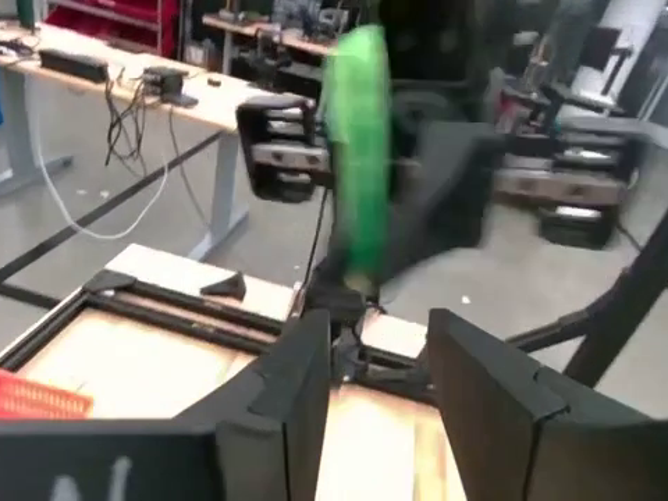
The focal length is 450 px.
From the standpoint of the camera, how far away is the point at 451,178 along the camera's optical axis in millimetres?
176

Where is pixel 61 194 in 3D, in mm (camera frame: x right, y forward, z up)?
(-1566, 2605, 325)

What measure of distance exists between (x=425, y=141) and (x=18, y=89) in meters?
2.870

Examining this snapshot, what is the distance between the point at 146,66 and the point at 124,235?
0.865 metres

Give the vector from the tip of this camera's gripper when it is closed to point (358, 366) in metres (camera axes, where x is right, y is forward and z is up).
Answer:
(0.026, 0.586, -0.160)

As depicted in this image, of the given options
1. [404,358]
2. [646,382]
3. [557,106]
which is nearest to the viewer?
[404,358]

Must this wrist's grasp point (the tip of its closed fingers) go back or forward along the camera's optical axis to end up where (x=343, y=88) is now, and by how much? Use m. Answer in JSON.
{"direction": "forward", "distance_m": 0.021}

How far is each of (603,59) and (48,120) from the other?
14.367 feet

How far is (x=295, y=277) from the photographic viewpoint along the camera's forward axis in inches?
94.49

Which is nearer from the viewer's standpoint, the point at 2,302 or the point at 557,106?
the point at 2,302

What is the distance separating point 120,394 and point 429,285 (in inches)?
88.58

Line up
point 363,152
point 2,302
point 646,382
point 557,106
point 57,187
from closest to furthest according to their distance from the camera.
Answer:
point 363,152, point 2,302, point 646,382, point 57,187, point 557,106

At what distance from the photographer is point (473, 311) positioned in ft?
8.379

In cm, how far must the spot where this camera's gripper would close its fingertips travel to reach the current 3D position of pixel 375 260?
4.6

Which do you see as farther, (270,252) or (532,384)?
(270,252)

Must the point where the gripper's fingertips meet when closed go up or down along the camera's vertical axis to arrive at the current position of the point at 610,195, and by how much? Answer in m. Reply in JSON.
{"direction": "up", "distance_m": 0.043}

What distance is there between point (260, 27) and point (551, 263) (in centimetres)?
338.1

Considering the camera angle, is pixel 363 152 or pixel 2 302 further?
pixel 2 302

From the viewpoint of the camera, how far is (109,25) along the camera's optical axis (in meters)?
4.562

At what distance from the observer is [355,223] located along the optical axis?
0.479 feet

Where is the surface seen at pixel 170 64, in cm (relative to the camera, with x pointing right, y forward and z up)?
(-81.5, 225.7, 92.7)

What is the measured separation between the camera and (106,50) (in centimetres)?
228.5

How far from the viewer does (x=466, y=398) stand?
8.2 centimetres

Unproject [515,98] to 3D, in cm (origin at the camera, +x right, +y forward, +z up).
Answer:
(153.2, 376.4, 128.5)

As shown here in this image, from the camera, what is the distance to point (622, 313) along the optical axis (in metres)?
0.545

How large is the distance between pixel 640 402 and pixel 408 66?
2608mm

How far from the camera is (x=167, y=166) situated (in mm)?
3160
